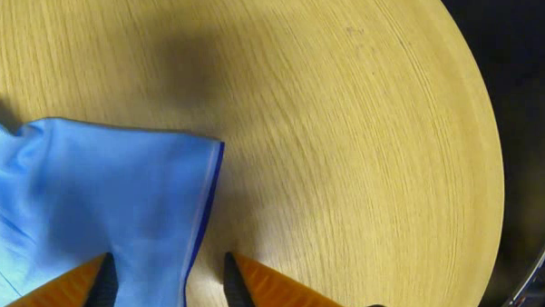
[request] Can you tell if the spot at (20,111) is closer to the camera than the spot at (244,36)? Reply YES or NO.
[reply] YES
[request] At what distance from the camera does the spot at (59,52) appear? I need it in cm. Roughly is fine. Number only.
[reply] 11
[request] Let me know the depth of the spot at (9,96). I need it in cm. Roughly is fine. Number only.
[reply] 10
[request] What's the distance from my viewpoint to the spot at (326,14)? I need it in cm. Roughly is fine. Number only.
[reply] 17
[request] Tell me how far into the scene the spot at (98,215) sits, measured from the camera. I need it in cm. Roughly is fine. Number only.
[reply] 12
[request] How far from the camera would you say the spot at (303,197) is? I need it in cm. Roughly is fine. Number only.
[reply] 16
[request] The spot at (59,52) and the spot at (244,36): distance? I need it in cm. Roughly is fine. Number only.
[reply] 10
